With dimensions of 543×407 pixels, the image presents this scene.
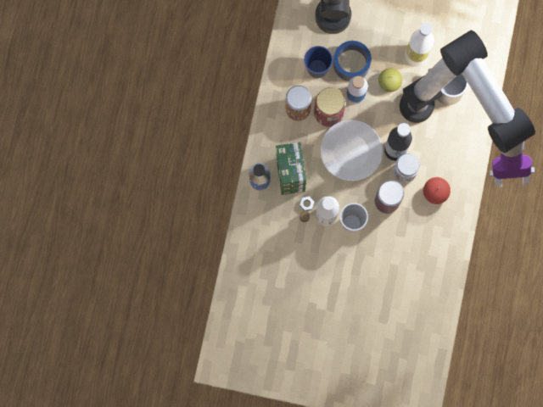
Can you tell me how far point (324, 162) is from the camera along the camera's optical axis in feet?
10.54

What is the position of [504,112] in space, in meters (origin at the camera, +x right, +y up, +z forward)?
(0.490, 0.192, 2.601)

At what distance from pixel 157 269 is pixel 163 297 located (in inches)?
3.70

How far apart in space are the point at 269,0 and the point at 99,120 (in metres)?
0.70

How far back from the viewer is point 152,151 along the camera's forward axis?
4104mm

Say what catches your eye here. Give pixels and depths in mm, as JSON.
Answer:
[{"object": "plate", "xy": [351, 150], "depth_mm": 3237}, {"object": "bottle", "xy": [398, 142], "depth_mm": 3072}]

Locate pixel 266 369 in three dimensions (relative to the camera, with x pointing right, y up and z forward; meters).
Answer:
(-0.012, -0.422, 3.145)

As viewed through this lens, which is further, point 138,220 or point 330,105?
point 138,220

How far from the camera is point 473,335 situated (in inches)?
156.97

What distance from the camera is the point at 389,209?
3.15 meters

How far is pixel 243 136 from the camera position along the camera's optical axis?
410.9cm

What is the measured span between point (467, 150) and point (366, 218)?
355 mm

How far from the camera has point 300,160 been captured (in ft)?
10.11

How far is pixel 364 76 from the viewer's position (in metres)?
3.27

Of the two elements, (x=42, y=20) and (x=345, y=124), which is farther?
(x=42, y=20)

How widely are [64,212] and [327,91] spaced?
1281 mm

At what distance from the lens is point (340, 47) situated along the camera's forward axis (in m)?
3.24
